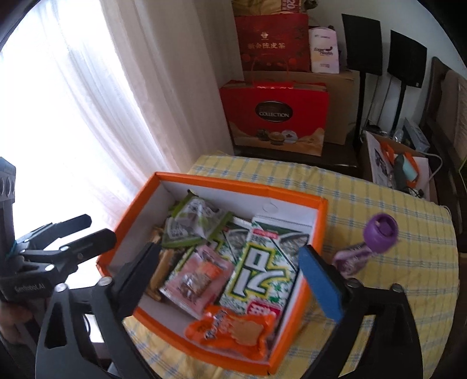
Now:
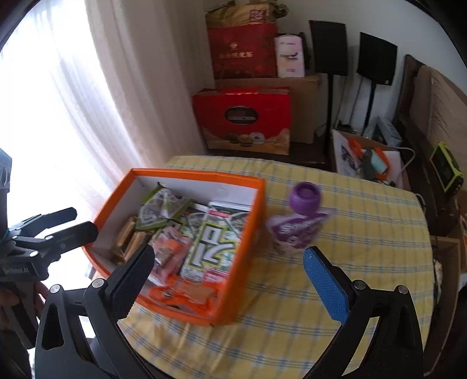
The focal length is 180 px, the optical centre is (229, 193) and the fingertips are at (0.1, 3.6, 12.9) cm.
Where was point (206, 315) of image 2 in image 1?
[258, 359]
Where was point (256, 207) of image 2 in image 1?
[317, 231]
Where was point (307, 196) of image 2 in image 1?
[386, 232]
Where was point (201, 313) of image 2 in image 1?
[252, 357]
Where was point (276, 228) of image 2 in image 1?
[342, 261]
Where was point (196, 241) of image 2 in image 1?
[239, 266]
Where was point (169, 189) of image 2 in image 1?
[203, 199]
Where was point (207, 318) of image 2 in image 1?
[261, 364]
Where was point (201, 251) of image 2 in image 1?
[244, 278]
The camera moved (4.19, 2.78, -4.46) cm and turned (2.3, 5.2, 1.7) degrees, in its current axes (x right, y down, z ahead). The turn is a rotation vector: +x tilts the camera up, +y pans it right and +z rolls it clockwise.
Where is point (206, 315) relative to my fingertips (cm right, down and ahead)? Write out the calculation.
Same point in image 1: (258, 359)
Lens distortion: too large to triangulate
Depth by eye ≈ 14.3 cm
Right of the camera ≈ -2.2 cm
Down from the camera ≈ 11.7 cm
Offset = (right, down, depth) - fingertips = (-2.2, 11.7, 14.3) - (0.1, 3.6, 12.9) = (-2.3, 8.1, 1.4) cm
Between the fingers? no
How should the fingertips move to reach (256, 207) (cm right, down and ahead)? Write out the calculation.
Same point in image 1: (317, 231)
Lens distortion: too large to triangulate
Depth by eye ≈ 19.4 cm
Right of the camera = (x - centre x) · depth / focal length = (256 - 229) · 19.4 / 180 = 2.9 cm
Down from the camera = (y - centre y) · depth / focal length = (207 - 193) · 19.4 / 180 = 1.5 cm
Offset = (right, down, depth) - fingertips = (2.9, 1.5, 19.4) - (0.1, 3.6, 12.9) = (2.8, -2.1, 6.5) cm
Between the fingers? no
